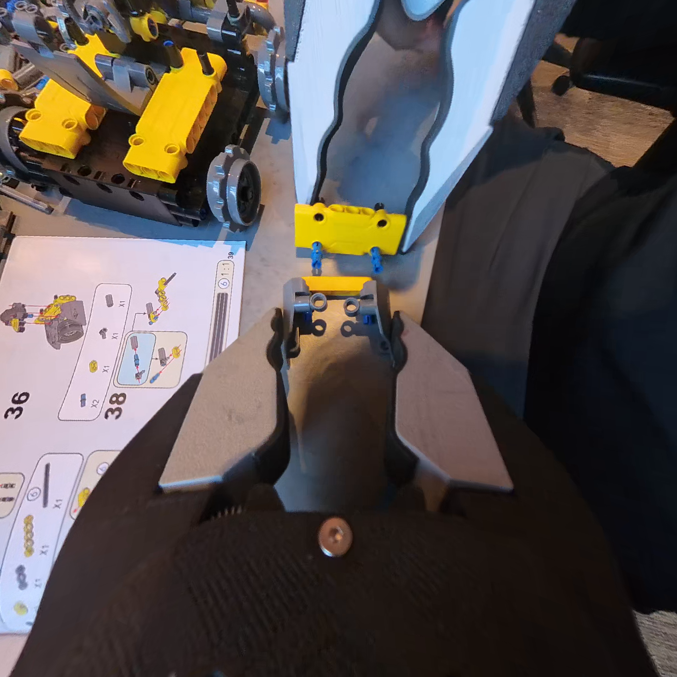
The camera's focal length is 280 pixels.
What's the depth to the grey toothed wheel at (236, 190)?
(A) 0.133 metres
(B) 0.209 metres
A
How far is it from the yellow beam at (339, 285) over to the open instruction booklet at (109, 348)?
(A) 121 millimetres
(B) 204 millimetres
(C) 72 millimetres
A
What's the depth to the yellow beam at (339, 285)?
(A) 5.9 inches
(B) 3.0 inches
A
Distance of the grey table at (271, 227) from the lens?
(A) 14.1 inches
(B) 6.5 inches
B
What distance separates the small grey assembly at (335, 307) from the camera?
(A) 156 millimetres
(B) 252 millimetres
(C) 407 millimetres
A
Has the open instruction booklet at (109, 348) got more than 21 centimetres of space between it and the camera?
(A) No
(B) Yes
A
